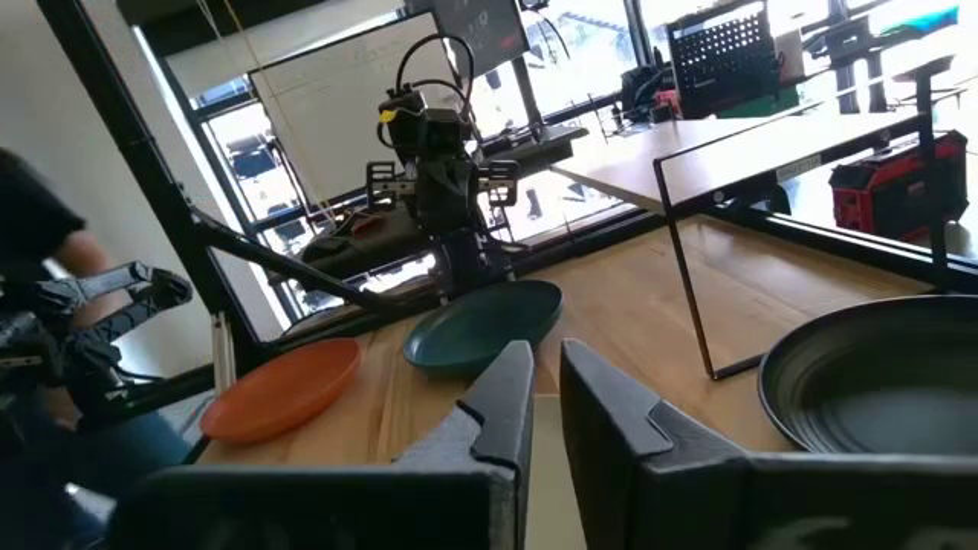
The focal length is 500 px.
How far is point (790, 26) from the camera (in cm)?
242.7
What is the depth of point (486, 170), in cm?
62.2
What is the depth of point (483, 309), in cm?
66.3
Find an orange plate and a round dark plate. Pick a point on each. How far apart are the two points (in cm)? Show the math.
Orange plate: pixel (294, 387), depth ≈ 64.6 cm
Round dark plate: pixel (460, 336), depth ≈ 62.1 cm
Difference in the image plane ≈ 23.1 cm
Depth difference = 64.6 − 62.1 = 2.5 cm
Distance = √(difference in the image plane² + depth difference²) = √(23.1² + 2.5²) = 23.2 cm
